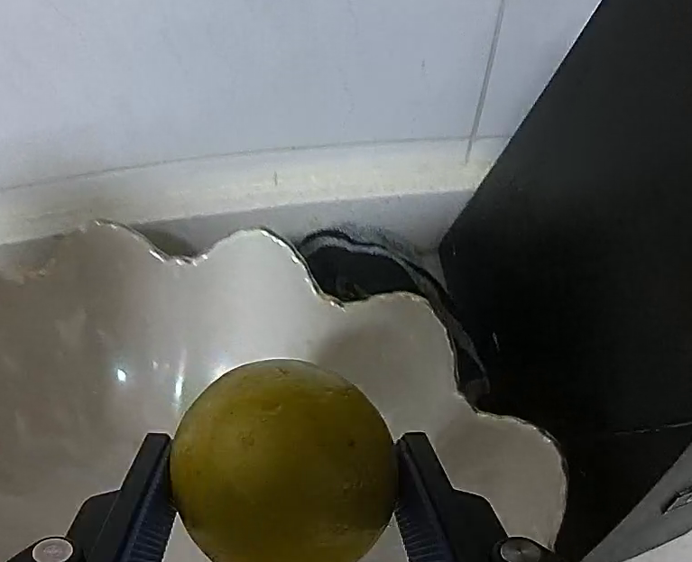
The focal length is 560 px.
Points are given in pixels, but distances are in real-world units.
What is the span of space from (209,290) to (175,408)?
5.0cm

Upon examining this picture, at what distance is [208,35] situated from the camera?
0.196 meters

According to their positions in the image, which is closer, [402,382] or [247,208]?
[402,382]

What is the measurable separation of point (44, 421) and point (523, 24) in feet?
0.865

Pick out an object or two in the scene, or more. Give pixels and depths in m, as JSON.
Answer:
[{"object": "yellow-green citrus fruit", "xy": [284, 470], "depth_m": 0.094}]

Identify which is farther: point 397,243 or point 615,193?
point 397,243

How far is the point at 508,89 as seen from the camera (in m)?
0.247

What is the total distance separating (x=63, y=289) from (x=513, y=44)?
0.712ft

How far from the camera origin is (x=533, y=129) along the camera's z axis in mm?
172

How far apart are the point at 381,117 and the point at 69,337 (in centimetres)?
16.5

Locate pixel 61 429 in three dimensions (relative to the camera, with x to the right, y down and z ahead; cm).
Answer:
(-11.3, 6.0, 19.7)

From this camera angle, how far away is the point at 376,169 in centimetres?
26.3

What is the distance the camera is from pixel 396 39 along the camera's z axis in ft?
0.709

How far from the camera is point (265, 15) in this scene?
0.195 meters

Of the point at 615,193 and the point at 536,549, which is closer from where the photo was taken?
the point at 536,549

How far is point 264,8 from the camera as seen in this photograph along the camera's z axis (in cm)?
19.3

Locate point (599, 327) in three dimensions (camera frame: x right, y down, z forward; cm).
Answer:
(7.2, 1.2, 14.5)

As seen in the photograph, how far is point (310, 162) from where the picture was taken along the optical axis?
25.6cm
